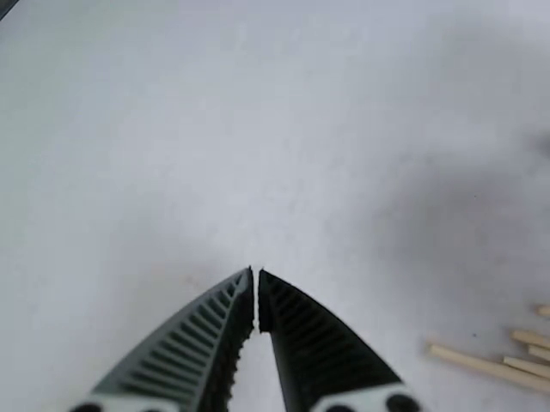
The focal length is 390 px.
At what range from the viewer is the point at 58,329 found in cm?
20.1

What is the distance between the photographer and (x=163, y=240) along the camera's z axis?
0.702ft

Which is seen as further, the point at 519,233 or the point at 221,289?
the point at 519,233

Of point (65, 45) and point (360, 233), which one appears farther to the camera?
point (65, 45)

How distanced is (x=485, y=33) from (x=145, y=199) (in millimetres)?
232

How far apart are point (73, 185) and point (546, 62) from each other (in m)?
0.29

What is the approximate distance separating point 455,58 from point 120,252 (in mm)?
228

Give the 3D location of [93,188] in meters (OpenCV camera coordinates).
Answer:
(-0.105, -0.008, 0.238)

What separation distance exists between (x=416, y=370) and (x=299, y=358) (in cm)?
9.8

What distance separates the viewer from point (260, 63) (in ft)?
0.86

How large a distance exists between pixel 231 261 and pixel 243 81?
0.12m

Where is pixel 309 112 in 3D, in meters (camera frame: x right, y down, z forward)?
(0.026, -0.055, 0.238)

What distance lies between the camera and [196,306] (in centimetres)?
10.7

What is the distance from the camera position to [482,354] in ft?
0.54

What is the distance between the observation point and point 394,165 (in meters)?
0.21

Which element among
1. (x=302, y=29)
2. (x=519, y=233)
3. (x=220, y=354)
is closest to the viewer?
(x=220, y=354)

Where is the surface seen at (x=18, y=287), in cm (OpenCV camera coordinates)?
(-13.7, 4.7, 21.6)

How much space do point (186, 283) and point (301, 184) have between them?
0.08 meters

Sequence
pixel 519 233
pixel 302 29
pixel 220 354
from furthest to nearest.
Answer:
pixel 302 29
pixel 519 233
pixel 220 354

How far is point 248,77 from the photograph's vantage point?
0.26 metres

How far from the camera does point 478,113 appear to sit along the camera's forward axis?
0.22m

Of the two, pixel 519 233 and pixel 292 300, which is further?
pixel 519 233

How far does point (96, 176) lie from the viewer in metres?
0.24
